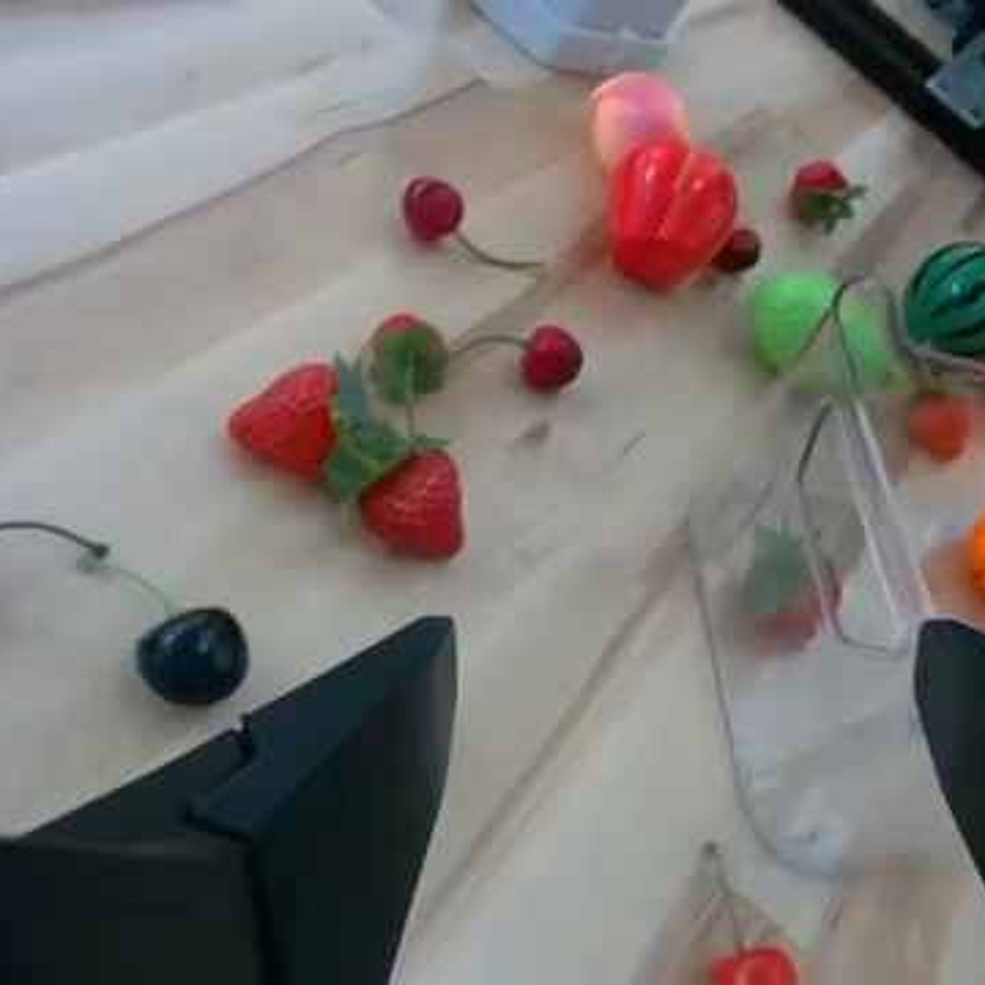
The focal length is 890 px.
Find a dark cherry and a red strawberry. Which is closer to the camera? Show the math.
Dark cherry: pixel (192, 652), depth ≈ 21.6 cm
Red strawberry: pixel (283, 422), depth ≈ 25.7 cm
Comparison: 21.6 < 25.7
Answer: dark cherry
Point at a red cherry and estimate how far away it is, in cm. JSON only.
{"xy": [428, 201], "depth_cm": 33.9}
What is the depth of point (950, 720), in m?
0.10
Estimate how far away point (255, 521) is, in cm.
26.1
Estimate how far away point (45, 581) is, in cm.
22.8
